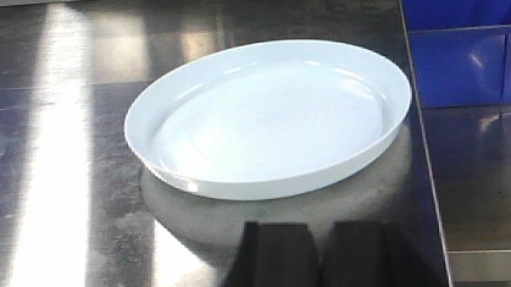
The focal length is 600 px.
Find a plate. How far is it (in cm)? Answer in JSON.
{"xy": [270, 120], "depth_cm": 40.0}
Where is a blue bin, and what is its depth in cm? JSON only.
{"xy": [494, 34], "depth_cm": 110.5}
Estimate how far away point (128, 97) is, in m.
0.454
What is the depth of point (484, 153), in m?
1.044
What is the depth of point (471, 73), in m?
1.151
